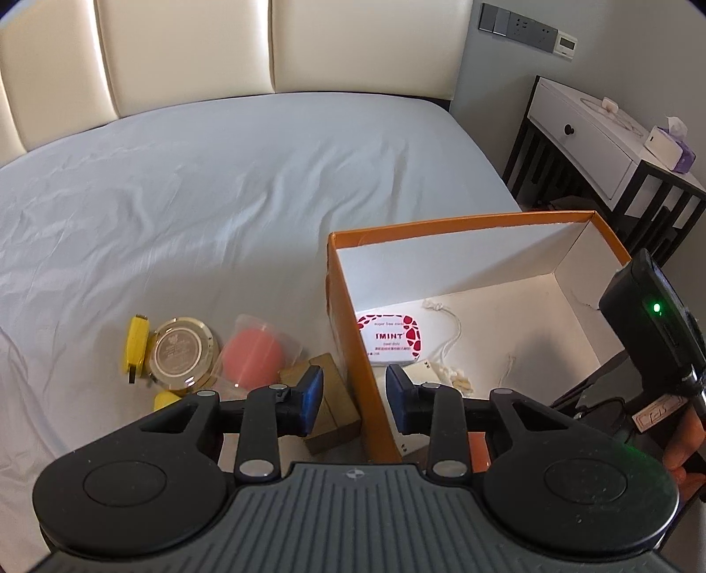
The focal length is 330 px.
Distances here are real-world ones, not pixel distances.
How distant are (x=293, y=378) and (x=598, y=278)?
1.055 ft

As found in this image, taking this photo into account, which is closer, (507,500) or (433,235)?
(507,500)

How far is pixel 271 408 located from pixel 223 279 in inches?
10.87

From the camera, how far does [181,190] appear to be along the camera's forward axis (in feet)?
1.40

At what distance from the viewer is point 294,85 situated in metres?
0.65

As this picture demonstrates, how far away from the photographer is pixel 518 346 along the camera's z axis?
0.30 meters

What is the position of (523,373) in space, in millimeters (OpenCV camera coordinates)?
(163, 77, 284)

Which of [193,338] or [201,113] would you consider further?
[201,113]

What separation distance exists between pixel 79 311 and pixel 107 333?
67 millimetres

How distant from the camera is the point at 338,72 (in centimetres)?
63.3

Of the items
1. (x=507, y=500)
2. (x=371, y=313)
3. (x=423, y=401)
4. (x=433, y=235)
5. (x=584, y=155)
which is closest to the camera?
(x=507, y=500)

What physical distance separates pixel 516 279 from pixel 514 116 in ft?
2.40

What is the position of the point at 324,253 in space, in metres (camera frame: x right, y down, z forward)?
(-0.033, -0.046, 0.362)

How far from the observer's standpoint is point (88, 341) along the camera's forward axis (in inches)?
10.68

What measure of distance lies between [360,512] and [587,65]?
3.732 ft

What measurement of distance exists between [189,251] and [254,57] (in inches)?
21.18

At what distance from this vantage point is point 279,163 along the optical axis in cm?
47.0

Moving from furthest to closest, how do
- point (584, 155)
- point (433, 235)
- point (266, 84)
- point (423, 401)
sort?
point (266, 84)
point (584, 155)
point (433, 235)
point (423, 401)

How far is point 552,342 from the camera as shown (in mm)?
306

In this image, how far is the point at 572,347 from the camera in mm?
302

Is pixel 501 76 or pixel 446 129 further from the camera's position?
pixel 501 76

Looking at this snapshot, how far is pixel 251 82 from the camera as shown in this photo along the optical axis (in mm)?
632

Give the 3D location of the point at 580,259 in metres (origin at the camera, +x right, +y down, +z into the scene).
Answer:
(0.254, -0.039, 0.309)
